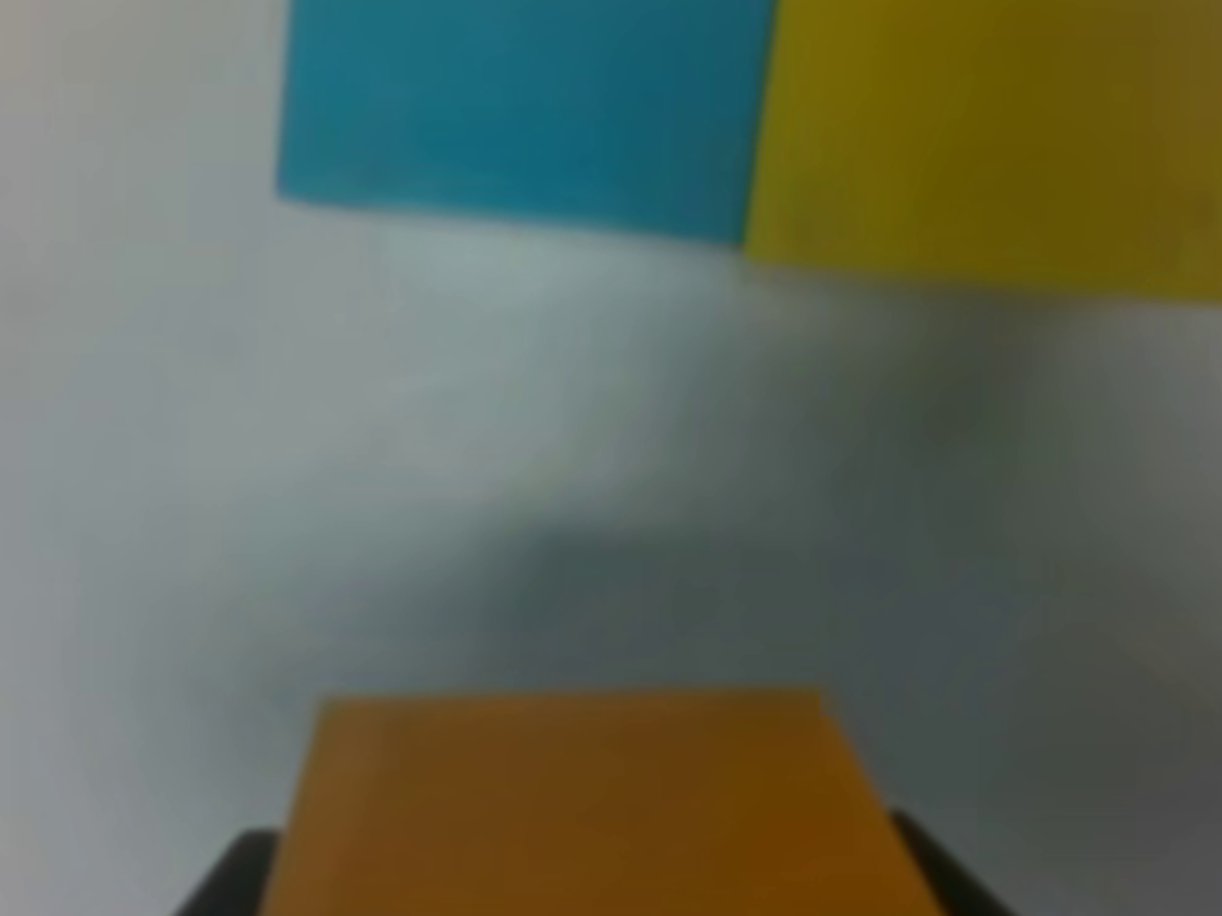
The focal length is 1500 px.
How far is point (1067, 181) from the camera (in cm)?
12.5
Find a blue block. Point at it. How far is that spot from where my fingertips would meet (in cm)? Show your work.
Where the fingertips would meet: pixel (540, 894), depth ≈ 12.0 cm
Blue block: pixel (529, 72), depth ≈ 12.8 cm
Forward = object depth - fingertip depth = 12.8 - 12.0 = 0.8 cm
Right of the fingertips ≈ -0.1 cm
Down from the fingertips ≈ -6.8 cm
Straight-line distance = √(forward² + right² + down²) = √(0.8² + (-0.1)² + (-6.8)²) = 6.8 cm
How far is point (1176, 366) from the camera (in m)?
0.16
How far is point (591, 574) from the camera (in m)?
0.18
